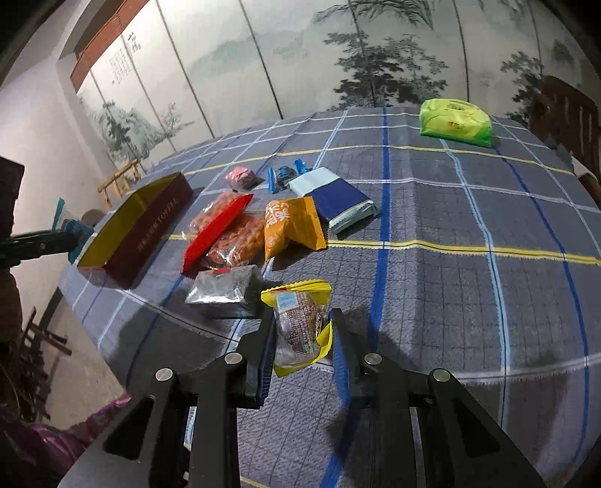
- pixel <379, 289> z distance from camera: 16.9 centimetres
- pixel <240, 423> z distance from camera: 12.4 centimetres
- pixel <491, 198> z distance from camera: 19.6 centimetres
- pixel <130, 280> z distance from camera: 26.3 centimetres
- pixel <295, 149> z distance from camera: 40.2 centimetres
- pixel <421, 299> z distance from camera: 15.2 centimetres
